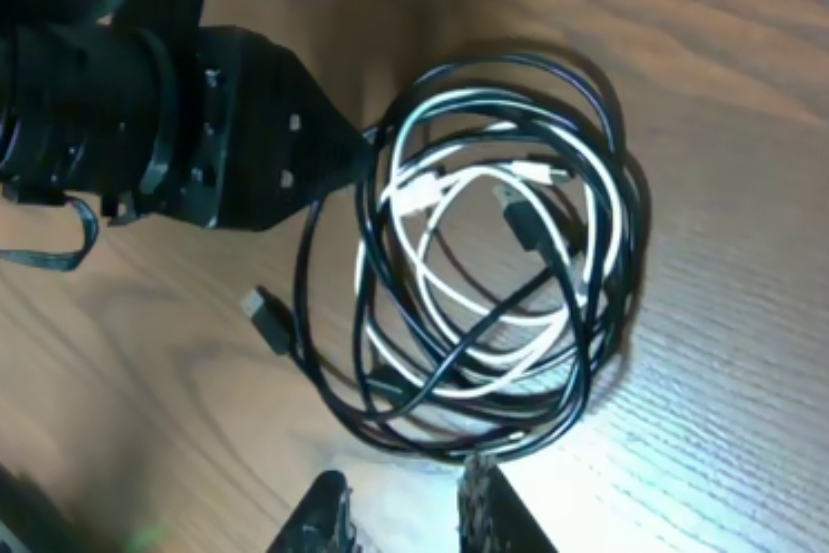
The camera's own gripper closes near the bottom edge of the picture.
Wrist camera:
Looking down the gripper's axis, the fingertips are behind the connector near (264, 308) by 26.9 cm.
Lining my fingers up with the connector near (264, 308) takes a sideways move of 6.7 cm left.
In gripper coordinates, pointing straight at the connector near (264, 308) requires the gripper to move down.
